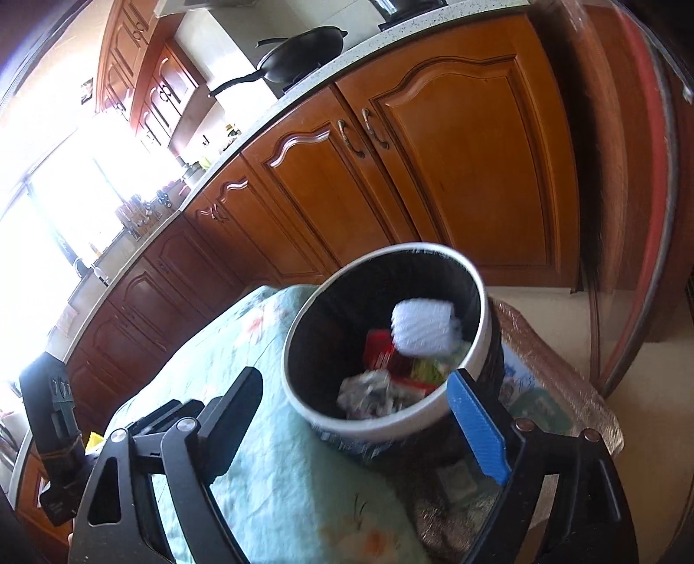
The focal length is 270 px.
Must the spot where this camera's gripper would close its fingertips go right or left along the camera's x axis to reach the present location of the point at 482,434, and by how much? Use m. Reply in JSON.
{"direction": "right", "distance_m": 0.044}

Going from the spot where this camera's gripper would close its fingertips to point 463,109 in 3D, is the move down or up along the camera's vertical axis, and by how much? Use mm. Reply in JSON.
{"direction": "up", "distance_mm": 404}

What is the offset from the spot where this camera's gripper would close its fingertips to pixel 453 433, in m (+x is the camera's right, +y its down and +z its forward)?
(0.081, 0.073, 0.056)

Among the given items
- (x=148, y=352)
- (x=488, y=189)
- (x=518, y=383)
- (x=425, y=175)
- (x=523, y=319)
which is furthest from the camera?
(x=148, y=352)

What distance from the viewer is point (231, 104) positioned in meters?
0.91

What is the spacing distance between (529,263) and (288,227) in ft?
2.74

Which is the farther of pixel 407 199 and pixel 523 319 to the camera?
pixel 407 199

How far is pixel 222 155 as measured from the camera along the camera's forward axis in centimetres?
78.1

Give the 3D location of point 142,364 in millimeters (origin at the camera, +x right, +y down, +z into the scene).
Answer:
(-1241, 398, 1186)

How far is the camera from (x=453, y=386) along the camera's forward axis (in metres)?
0.11

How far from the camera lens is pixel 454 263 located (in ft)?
0.78

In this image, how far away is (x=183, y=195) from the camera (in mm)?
1616

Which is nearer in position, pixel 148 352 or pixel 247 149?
pixel 247 149

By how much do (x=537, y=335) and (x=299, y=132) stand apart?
0.74 meters

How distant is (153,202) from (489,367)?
6.953 ft

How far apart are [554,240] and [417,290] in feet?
1.59

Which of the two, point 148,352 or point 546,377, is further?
point 148,352

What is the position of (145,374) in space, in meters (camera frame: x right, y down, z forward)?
(-1.237, 0.460, 1.190)

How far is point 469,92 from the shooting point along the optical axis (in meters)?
0.36

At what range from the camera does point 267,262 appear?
129.6cm

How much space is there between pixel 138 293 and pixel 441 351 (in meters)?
1.62

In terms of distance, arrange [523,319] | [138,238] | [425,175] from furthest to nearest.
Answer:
[138,238]
[425,175]
[523,319]

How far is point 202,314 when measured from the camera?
4.872ft

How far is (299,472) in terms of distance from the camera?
17.8 centimetres

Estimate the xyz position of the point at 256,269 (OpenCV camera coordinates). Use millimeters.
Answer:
(-541, -157, 1436)

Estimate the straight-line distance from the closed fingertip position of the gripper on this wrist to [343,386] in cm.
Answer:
14.1

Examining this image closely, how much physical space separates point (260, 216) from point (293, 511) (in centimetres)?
104.4
